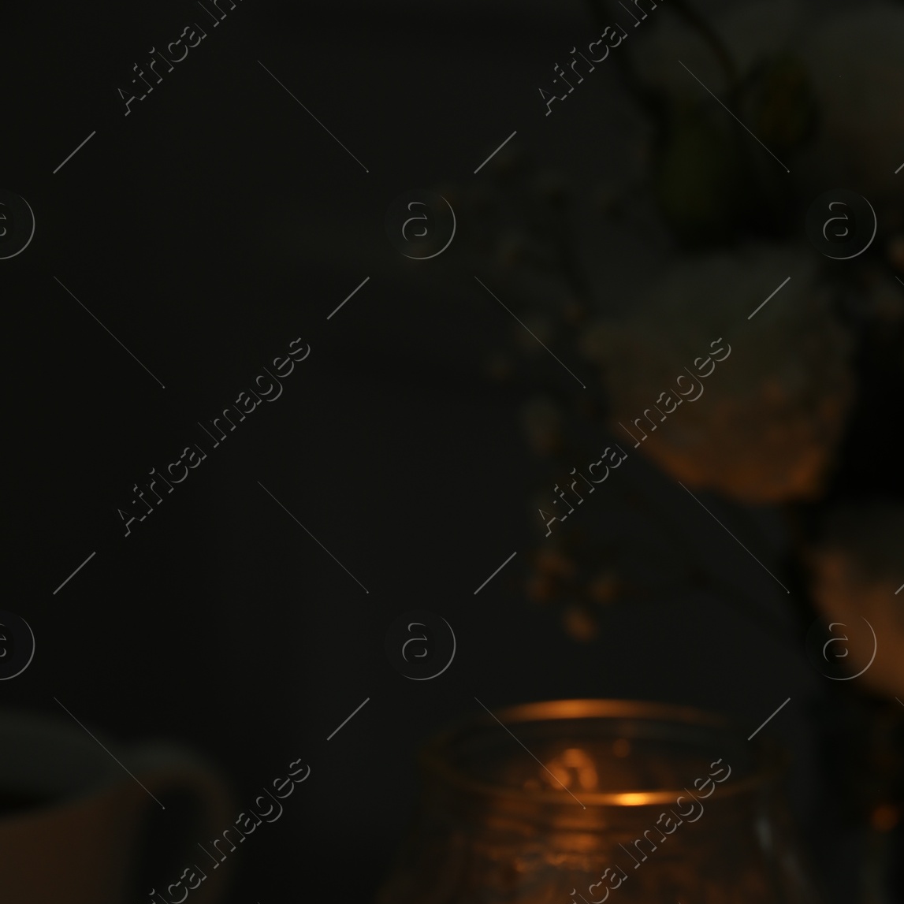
**Pixel x=647, y=751: less than 0.3 m from camera? Yes or no?**
No

**Pixel x=558, y=727 — depth?**
Somewhere near 0.583 m.

**In this picture, how far from the camera is the white flower at x=743, y=388?**
Looks like 0.589 m.

**Check: pixel x=707, y=743 nearer than 0.3 m to camera? Yes or no?**
No

**Estimate the camera's range to pixel x=840, y=835.**
The depth is 0.659 m.

**If I drew a straight line from pixel x=647, y=751 to the white flower at x=743, y=388, how long would it be?**
Estimated: 0.075 m.

